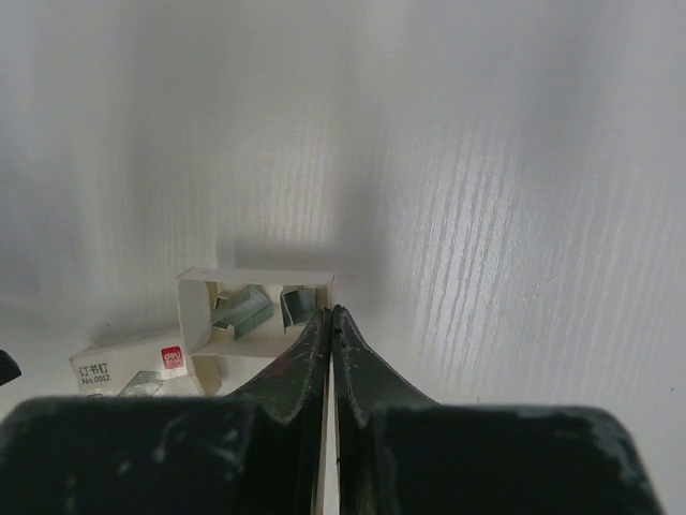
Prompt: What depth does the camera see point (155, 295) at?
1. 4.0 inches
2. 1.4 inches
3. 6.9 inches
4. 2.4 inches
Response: 3

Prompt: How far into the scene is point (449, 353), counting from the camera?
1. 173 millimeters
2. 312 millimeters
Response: 1

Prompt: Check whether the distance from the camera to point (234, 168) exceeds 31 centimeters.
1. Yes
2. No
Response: 2

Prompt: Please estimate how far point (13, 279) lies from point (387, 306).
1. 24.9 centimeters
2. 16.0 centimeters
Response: 2

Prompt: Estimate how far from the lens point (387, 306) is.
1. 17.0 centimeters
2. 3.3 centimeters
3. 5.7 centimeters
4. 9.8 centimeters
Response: 1

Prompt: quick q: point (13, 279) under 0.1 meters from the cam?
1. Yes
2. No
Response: 2

